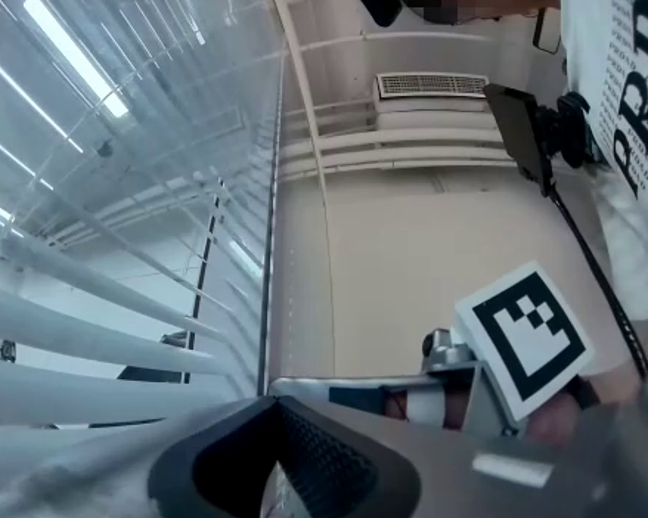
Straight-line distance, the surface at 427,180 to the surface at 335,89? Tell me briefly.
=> roughly 117cm
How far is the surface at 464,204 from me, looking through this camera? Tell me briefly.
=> Looks like 199cm.
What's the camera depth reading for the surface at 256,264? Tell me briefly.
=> Approximately 18cm.
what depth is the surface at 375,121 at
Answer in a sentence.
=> Its depth is about 174cm.
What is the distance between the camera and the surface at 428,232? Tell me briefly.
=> About 183cm from the camera.
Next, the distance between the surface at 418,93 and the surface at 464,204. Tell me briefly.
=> About 104cm.
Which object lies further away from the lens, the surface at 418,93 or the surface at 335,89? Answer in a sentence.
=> That would be the surface at 335,89.
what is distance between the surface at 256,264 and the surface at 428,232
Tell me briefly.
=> Roughly 190cm in a straight line.
